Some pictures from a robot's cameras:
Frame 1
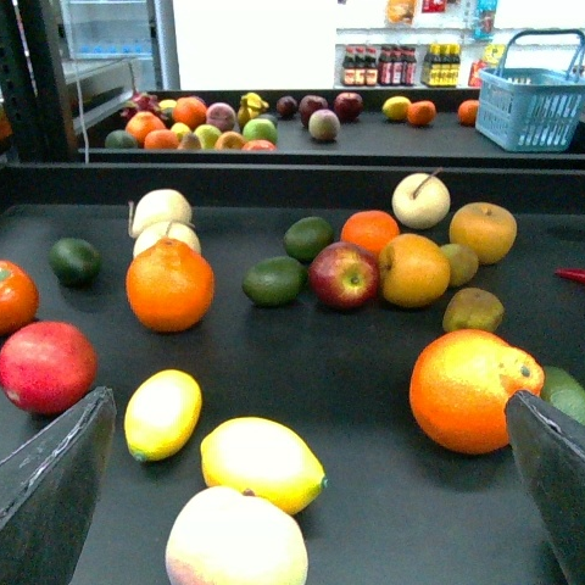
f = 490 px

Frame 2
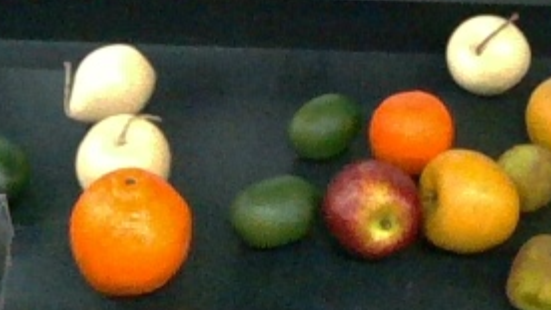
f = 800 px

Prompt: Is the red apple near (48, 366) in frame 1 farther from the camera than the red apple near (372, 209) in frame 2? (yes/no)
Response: no

